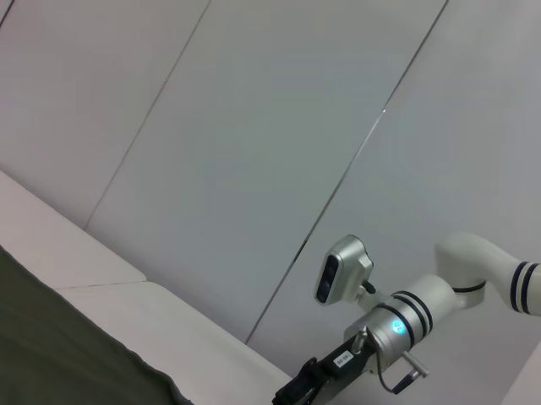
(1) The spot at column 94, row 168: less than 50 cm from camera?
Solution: Nope
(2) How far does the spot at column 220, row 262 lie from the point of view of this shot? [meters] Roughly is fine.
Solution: 0.89 m
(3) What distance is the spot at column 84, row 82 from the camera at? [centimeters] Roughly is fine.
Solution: 98 cm
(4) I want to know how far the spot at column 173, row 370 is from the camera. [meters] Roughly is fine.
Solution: 0.63 m
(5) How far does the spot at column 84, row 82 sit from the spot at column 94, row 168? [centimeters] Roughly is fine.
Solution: 17 cm
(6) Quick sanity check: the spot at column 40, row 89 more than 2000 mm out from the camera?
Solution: Nope
